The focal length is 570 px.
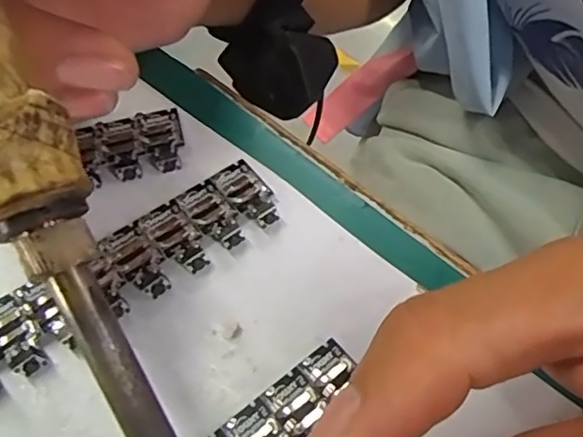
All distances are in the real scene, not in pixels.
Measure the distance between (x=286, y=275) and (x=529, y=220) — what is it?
0.245 metres

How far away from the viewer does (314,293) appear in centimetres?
15.1

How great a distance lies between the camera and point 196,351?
145 millimetres

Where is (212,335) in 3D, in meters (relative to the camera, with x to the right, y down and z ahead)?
(-0.019, 0.030, 0.146)

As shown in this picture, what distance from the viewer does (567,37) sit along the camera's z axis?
0.280 metres

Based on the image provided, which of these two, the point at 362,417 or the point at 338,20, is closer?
the point at 362,417

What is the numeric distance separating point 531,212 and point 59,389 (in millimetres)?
291

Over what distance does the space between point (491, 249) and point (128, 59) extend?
0.943ft

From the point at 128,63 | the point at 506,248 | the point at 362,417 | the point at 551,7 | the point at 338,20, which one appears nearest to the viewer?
the point at 362,417

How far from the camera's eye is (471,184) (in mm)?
370

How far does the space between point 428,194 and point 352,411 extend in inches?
11.98

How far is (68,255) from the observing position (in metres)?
0.110

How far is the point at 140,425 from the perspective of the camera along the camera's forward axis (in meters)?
0.112

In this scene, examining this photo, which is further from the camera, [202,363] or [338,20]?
[338,20]

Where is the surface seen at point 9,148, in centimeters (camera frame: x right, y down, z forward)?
(-4.7, -1.2, 10.5)

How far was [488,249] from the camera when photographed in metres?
0.364

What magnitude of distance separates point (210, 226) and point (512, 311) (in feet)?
0.284

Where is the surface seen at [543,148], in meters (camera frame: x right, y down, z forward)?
(0.165, -0.046, 0.359)

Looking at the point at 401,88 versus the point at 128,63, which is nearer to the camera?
the point at 128,63

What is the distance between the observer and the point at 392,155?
1.342 feet

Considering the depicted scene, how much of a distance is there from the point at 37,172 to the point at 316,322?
72mm

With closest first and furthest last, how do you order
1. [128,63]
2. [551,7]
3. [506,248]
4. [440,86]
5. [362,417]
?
[362,417], [128,63], [551,7], [506,248], [440,86]

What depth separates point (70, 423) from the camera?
139 mm
